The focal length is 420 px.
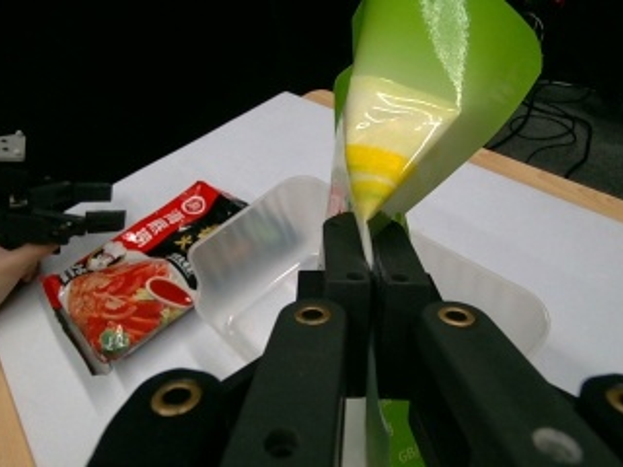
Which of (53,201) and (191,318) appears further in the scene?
(53,201)

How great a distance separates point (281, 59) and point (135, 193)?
3.214 feet

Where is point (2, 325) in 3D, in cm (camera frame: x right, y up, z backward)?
(-31.5, -9.5, -43.8)

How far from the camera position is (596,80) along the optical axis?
148.8 cm

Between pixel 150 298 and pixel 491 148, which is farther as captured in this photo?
pixel 491 148

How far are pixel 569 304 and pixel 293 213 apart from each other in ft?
0.813

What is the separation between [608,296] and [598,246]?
57mm

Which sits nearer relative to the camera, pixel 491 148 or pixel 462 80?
pixel 462 80

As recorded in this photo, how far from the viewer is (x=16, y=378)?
388 millimetres

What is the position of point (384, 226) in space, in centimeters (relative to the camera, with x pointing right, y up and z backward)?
(1.8, 0.2, -10.4)

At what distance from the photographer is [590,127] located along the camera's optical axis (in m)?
1.530

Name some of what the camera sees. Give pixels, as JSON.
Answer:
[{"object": "thin film", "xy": [396, 139]}]

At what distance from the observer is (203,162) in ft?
1.935

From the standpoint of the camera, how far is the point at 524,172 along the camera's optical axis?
0.482 meters

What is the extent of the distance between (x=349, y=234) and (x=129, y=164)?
46.08 inches

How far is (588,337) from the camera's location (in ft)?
1.038

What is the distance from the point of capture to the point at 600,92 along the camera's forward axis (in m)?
1.451

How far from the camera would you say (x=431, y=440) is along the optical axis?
0.070m
